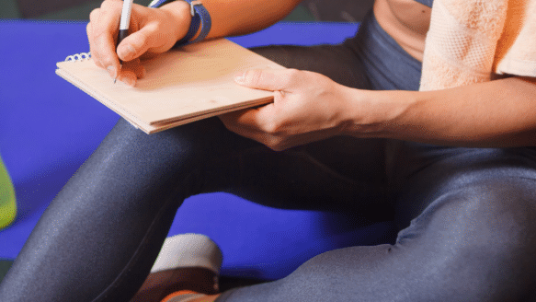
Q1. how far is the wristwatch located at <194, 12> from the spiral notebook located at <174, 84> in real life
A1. approximately 9.1 centimetres

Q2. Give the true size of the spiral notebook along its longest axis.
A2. approximately 19.1 centimetres

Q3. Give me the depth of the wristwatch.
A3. approximately 81.7 centimetres

